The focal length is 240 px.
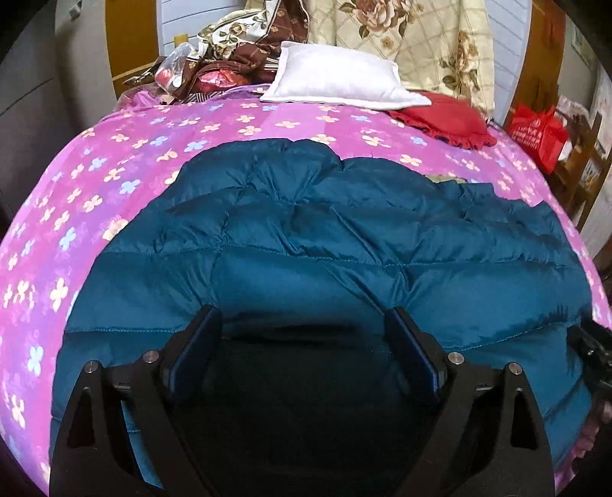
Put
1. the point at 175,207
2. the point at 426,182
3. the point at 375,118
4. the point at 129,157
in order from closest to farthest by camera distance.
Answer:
the point at 175,207
the point at 426,182
the point at 129,157
the point at 375,118

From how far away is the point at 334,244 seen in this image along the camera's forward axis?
0.133 metres

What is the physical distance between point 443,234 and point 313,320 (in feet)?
0.323

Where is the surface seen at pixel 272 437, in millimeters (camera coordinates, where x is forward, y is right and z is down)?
(66, -11, 69)

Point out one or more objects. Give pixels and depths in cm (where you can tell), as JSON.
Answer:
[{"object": "red ruffled cushion", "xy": [448, 119], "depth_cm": 44.5}, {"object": "pink flowered bedspread", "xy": [115, 161], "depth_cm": 31.7}, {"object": "red bag", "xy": [539, 134]}, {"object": "white pillow", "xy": [337, 77], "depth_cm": 48.7}]

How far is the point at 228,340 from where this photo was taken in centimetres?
11.1

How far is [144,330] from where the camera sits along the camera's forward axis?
0.103 meters

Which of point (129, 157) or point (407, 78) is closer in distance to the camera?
point (129, 157)

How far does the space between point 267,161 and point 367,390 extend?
0.174m

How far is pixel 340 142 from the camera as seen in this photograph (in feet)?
1.161

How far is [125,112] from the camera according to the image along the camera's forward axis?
0.460 metres

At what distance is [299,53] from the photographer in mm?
543

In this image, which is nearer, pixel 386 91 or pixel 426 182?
pixel 426 182

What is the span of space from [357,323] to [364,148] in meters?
0.319

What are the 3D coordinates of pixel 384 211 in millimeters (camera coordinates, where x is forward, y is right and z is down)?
(149, 54, -26)

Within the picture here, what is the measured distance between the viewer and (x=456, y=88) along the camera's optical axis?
578 mm

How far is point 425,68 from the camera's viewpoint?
0.652 m

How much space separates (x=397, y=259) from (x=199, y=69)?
818mm
